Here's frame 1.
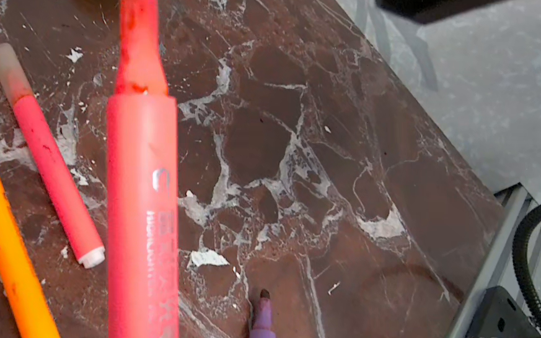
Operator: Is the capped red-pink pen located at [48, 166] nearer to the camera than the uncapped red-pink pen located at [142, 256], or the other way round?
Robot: the uncapped red-pink pen
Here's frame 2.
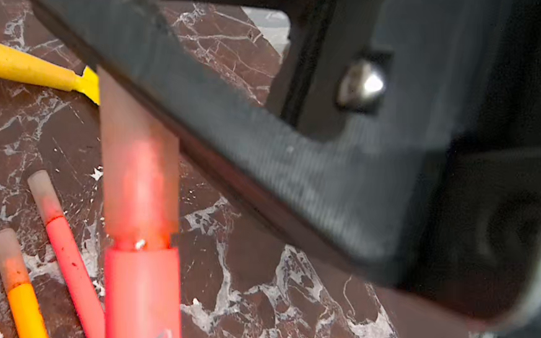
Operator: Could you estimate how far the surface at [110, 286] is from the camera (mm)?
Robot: about 68 mm
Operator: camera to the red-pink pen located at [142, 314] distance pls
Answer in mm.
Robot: about 68 mm
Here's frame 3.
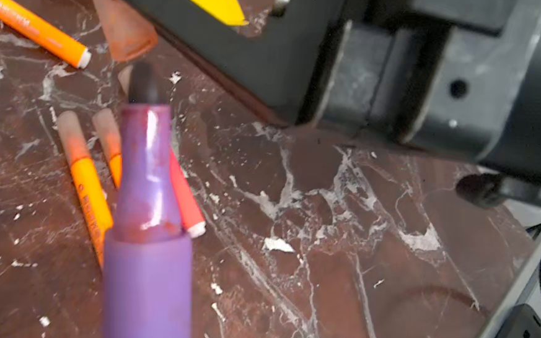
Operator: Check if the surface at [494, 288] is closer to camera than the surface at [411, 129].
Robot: no
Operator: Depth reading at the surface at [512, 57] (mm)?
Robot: about 84 mm
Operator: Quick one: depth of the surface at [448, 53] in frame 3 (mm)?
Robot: about 83 mm
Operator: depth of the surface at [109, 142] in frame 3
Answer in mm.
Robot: about 272 mm
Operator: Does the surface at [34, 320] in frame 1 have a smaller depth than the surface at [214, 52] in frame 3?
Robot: no
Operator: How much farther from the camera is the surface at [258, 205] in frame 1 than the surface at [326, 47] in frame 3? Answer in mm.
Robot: 212 mm
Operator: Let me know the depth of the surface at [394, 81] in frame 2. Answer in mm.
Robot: about 68 mm
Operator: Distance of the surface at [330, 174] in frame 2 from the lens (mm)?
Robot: about 66 mm
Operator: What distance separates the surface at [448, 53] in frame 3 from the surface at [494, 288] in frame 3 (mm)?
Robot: about 493 mm
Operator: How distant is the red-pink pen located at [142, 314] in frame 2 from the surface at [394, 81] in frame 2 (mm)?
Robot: about 51 mm
